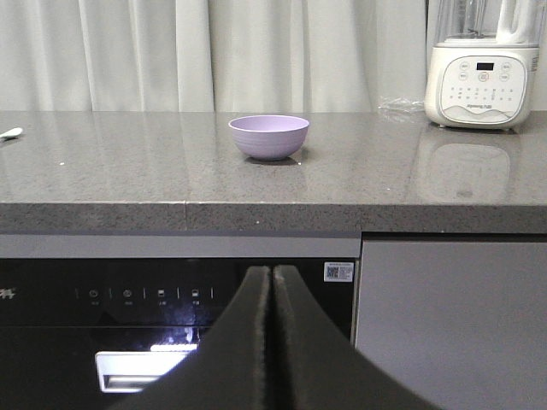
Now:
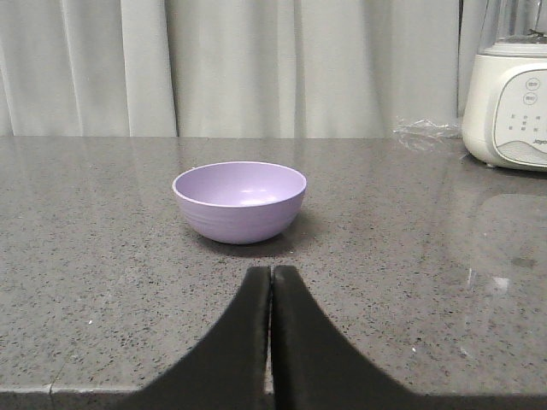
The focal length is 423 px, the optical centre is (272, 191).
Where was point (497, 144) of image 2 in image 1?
[443, 109]
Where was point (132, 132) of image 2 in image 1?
[181, 108]
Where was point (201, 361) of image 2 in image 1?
on the gripper
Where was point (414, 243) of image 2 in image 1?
[374, 160]
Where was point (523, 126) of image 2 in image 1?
[459, 95]
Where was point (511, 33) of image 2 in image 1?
[461, 32]
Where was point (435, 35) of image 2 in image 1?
[408, 34]
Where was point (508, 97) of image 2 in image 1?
[449, 76]
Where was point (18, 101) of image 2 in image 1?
[97, 84]
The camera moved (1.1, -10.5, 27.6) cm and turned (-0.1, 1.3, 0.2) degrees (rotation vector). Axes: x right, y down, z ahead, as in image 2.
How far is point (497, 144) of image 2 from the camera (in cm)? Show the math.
Same point in image 1: (443, 109)
Lens distortion: small
Corrected for the turn = (443, 109) rotated by (0.1, -1.3, -0.2) degrees = (432, 108)
Disparity in x = 432 - 497 = -65 px
Pixels from centre = 432 - 272 = 160 px
Depth = (focal length * move right - pixels from centre * move ahead) / disparity = (423 * 1.1 - 160 * 27.6) / (-65) = (465.3 - 4416) / (-65) = -3950.7 / (-65) = 60.8 cm
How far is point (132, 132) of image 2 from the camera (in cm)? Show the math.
Same point in image 1: (181, 108)
Lens distortion: small
Corrected for the turn = (181, 108) rotated by (0.1, -1.3, -0.2) degrees = (171, 107)
Disparity in x = 171 - 132 = 39 px
Pixels from centre = 171 - 272 = -101 px
Depth = (focal length * move right - pixels from centre * move ahead) / disparity = (423 * 1.1 - (-101) * 27.6) / 39 = (465.3 - (-2787.6)) / 39 = 3252.9 / 39 = 83.4 cm
